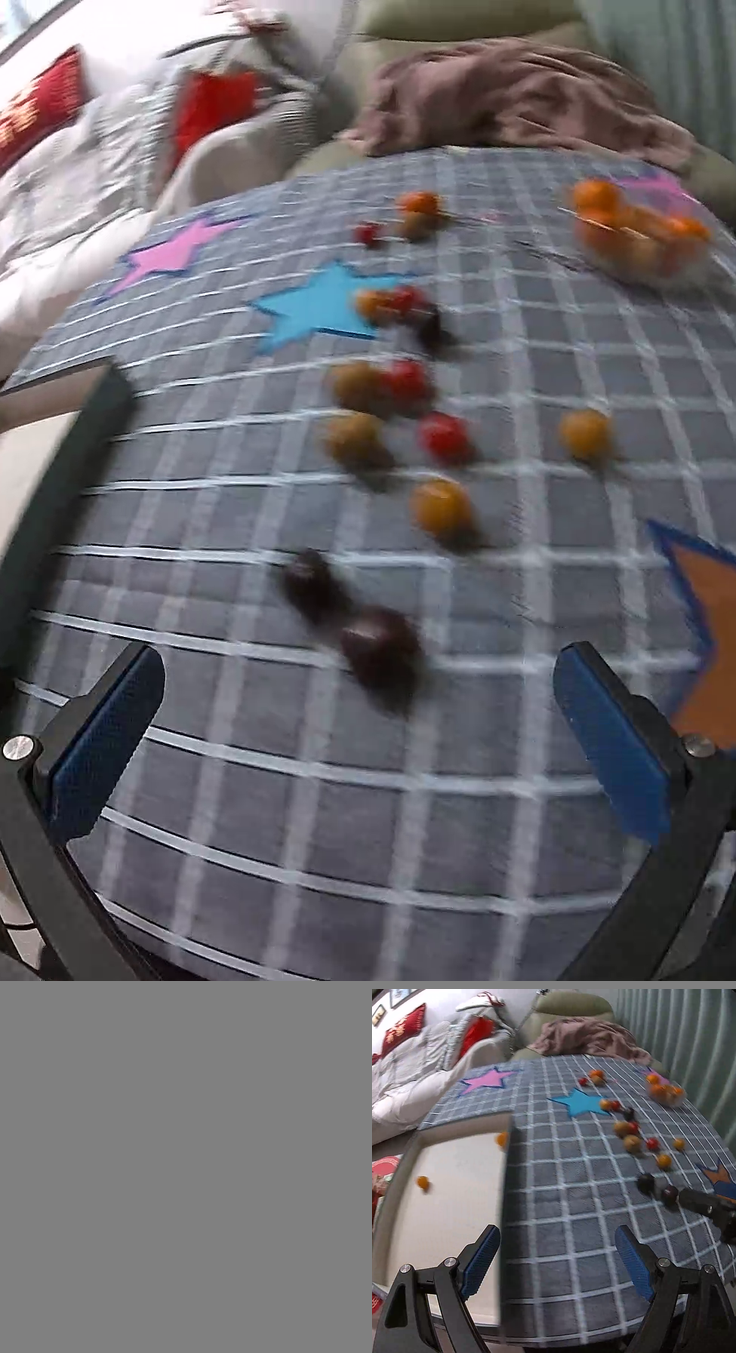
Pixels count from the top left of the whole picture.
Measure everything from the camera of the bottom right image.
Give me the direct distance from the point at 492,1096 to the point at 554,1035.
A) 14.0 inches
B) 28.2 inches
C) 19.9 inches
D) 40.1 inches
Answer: B
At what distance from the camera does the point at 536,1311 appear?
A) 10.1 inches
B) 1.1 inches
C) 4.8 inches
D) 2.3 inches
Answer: C
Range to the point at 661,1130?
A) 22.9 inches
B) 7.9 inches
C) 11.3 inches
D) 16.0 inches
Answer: C
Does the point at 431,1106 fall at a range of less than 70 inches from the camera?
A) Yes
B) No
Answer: A
